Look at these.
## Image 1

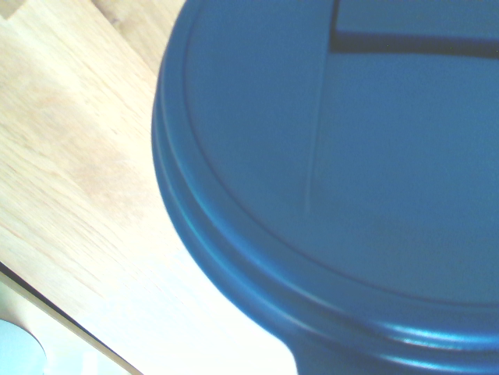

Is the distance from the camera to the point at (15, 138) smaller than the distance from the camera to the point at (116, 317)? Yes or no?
yes
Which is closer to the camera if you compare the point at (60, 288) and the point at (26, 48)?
the point at (26, 48)
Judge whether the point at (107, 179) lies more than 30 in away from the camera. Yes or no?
no
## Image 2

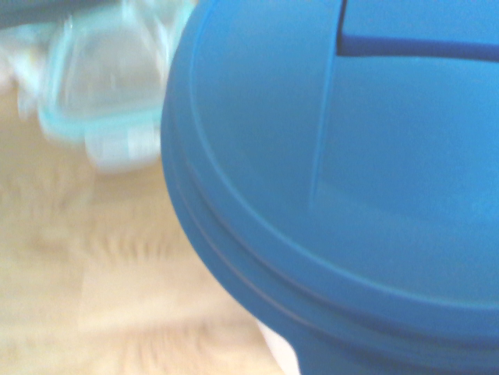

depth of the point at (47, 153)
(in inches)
roughly 14.0 in
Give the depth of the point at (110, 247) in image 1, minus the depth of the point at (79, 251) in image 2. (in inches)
3.4 in
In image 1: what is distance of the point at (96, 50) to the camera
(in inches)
roughly 12.6 in
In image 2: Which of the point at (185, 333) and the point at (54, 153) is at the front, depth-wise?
the point at (185, 333)
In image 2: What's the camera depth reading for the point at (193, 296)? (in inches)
roughly 11.4 in
